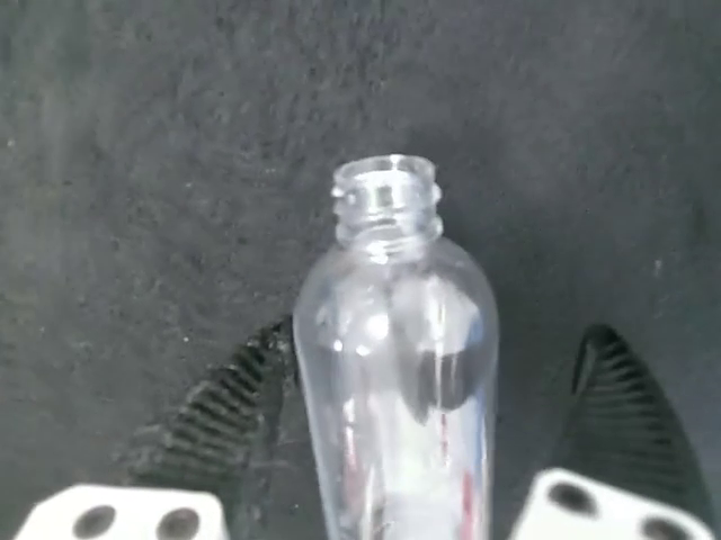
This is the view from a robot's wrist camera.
point (72,457) rearward offset from the black table at pixel (135,136): 0.035 meters
true distance point (72,457) to the black table at pixel (135,136): 0.094 meters
nearer the camera, point (711,424) or point (103,109): point (103,109)
